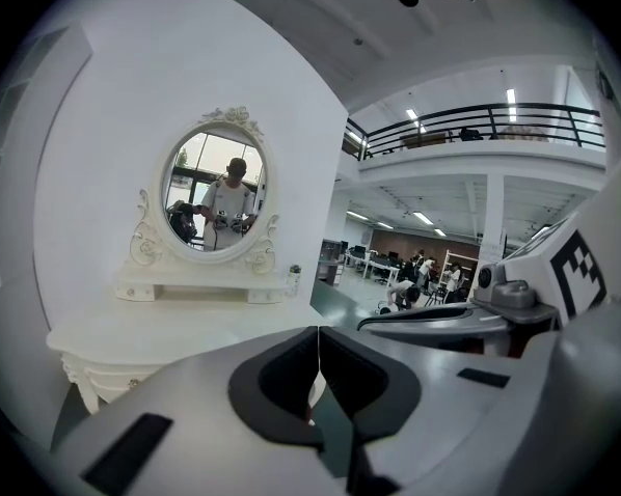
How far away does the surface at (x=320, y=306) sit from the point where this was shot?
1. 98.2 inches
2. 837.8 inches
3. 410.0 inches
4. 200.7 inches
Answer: 1
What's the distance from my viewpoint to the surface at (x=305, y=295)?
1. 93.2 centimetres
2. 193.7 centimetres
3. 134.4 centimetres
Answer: 1
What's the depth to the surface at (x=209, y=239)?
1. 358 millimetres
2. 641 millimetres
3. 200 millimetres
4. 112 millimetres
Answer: 2
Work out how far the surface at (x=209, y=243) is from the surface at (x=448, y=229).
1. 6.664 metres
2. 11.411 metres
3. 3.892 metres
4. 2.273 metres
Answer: 1
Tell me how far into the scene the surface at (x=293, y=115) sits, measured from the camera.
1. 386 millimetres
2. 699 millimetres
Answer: 2
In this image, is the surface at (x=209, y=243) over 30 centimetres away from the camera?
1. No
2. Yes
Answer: 2
